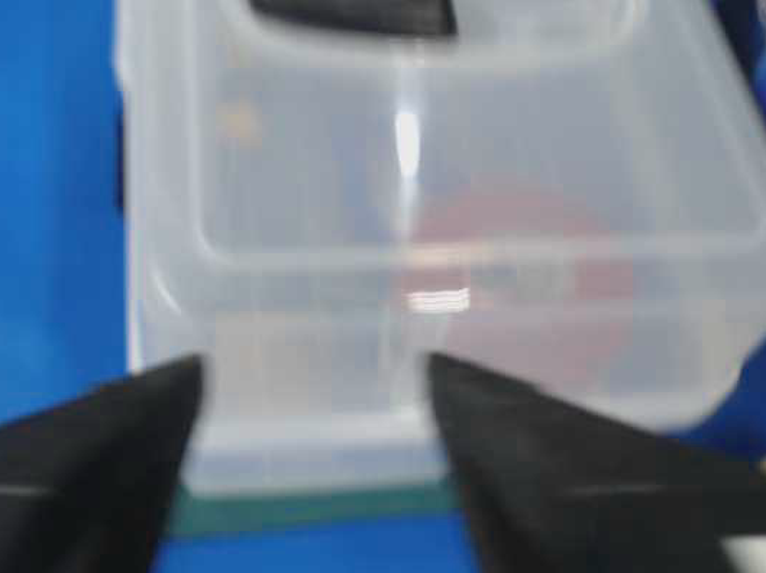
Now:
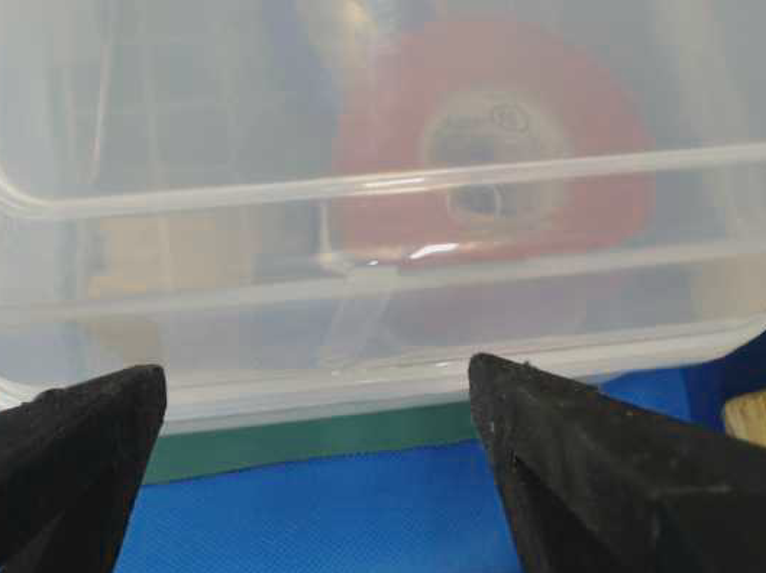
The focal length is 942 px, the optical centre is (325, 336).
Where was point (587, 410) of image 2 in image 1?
on the gripper
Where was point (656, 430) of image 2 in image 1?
on the gripper
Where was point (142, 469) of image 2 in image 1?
on the gripper
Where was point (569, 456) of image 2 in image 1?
on the gripper
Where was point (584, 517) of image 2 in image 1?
on the gripper
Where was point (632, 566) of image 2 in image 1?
on the gripper
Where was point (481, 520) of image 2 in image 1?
hidden
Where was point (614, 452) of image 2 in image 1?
on the gripper
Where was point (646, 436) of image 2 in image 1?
on the gripper
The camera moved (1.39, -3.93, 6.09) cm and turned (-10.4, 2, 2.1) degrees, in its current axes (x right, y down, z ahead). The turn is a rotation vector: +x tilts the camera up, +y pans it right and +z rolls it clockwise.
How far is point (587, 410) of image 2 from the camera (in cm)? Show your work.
In image 1: it moves with the camera, so can't triangulate
Estimated depth: about 11.7 cm
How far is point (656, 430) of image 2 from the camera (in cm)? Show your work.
In image 1: it moves with the camera, so can't triangulate
Estimated depth: about 10.8 cm
